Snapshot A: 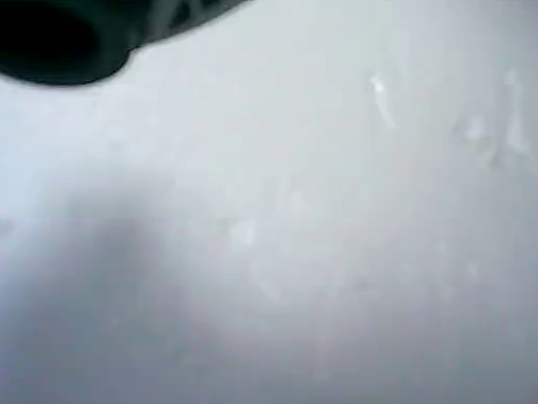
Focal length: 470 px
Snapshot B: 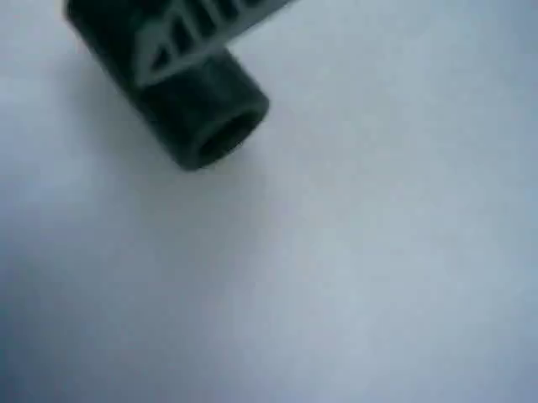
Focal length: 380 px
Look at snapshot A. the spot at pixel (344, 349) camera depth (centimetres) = 6
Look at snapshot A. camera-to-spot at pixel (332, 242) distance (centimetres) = 6
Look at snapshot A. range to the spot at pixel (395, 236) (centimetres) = 6
